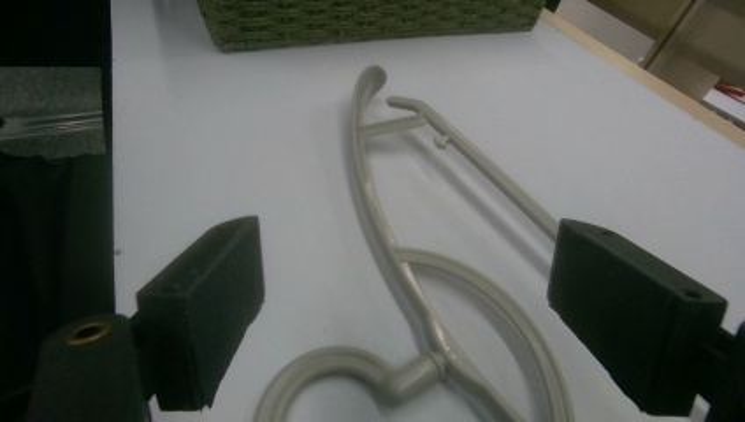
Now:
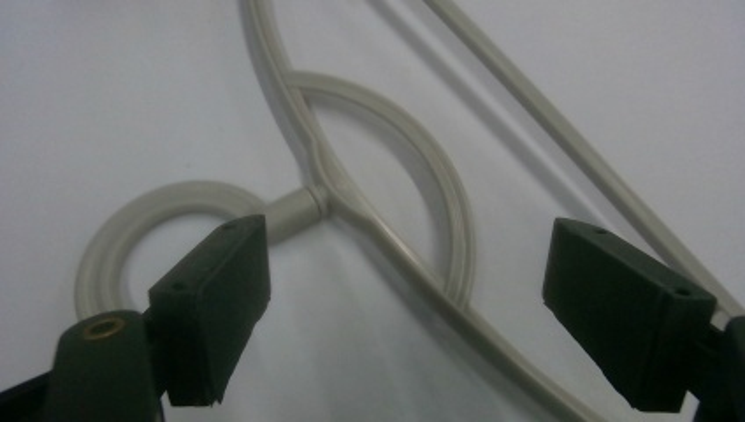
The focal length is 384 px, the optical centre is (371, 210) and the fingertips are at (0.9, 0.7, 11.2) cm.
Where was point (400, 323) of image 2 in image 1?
out of view
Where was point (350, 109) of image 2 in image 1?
[448, 279]
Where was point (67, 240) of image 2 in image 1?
[241, 395]
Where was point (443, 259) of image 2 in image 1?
[542, 418]
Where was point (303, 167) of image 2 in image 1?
[417, 334]
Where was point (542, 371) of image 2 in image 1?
out of view
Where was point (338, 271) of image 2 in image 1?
out of view
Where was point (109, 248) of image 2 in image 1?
[276, 405]
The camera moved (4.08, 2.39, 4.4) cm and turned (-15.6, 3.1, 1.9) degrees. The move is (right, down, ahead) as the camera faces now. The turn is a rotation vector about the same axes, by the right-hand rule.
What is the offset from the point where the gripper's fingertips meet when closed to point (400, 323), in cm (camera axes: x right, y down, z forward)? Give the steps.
Same point in image 1: out of view, so can't triangulate
Estimated depth ≈ 13.2 cm
Right of the camera = (x - centre x) * depth / focal length = (400 - 371) * 13.2 / 384 = 1.0 cm
Down from the camera = (y - centre y) * depth / focal length = (323 - 210) * 13.2 / 384 = 3.9 cm
From the fingertips = (right, down, depth) - fingertips = (1.0, 3.9, 13.2) - (0.9, 0.7, 11.2) = (0.1, 3.2, 2.0) cm
If I closed now, would that point be between the fingertips? no
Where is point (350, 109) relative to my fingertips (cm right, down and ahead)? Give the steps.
Same point in image 1: (448, 279)
Lens distortion: small
With the camera's turn undone = (448, 279) rotated by (15.6, -3.1, -1.9) degrees = (426, 171)
Disparity in x = 426 - 350 = 76 px
Pixels from centre = 426 - 371 = 55 px
Depth = (focal length * move right - pixels from centre * move ahead) / disparity = (384 * 4.08 - 55 * 4.4) / 76 = (1566.72 - 242) / 76 = 1324.72 / 76 = 17.4 cm
Right of the camera = (x - centre x) * depth / focal length = (350 - 371) * 17.4 / 384 = -1.0 cm
Down from the camera = (y - centre y) * depth / focal length = (109 - 210) * 17.4 / 384 = -4.6 cm
From the fingertips = (right, down, depth) - fingertips = (-1.0, -4.6, 17.4) - (0.9, 0.7, 11.2) = (-1.9, -5.3, 6.2) cm
If I closed now, would that point be between the fingertips? no
